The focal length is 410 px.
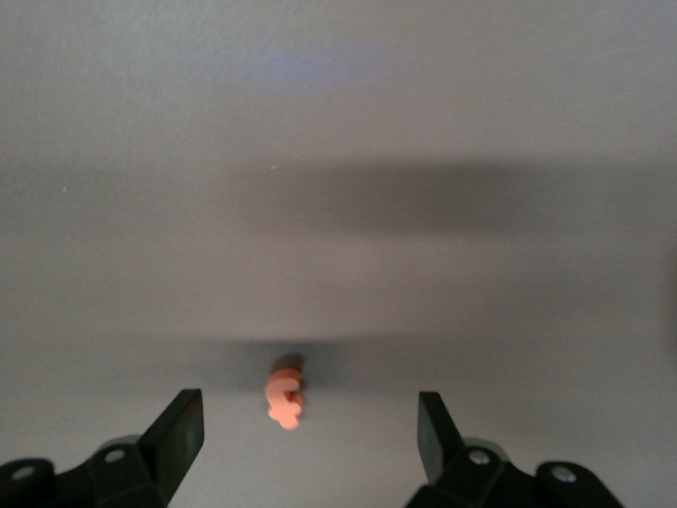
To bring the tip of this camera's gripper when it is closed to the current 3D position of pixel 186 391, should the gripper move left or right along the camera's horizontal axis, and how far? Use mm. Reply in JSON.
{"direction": "left", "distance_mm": 44}

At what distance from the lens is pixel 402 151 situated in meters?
0.17

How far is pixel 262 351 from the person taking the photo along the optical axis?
0.662 ft

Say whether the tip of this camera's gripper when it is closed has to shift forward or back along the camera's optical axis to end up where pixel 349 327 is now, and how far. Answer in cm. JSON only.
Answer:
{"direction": "forward", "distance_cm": 3.3}

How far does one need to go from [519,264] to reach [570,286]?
28 mm

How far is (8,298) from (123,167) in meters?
0.09

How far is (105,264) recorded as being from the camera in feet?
0.61

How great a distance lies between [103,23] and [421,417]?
0.614 feet

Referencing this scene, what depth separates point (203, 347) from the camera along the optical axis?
0.661 feet

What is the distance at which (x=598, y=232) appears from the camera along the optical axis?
0.18 meters

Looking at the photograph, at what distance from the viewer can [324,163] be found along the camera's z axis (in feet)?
0.56

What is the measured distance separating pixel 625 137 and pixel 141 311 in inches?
8.94

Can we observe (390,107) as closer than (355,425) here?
Yes

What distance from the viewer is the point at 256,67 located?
159mm

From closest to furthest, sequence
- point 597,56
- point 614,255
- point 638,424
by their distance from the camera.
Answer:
point 597,56 → point 614,255 → point 638,424

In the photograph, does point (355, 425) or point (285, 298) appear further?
point (355, 425)

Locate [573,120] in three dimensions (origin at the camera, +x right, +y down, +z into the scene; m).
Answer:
(0.094, -0.055, 0.164)

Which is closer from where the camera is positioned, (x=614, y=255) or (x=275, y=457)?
(x=614, y=255)

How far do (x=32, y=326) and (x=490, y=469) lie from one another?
21.3 centimetres

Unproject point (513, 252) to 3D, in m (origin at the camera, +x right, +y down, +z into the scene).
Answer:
(0.077, -0.001, 0.183)

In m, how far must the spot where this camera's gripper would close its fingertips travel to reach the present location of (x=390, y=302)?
0.06

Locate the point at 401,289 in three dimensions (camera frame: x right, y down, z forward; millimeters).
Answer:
(28, 16, 190)

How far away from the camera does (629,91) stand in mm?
160

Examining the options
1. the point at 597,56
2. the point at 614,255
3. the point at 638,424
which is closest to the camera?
the point at 597,56

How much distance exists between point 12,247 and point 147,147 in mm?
82

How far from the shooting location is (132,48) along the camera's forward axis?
6.17 inches

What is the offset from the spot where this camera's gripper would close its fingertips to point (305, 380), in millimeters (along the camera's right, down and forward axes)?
(-7, 3, 43)
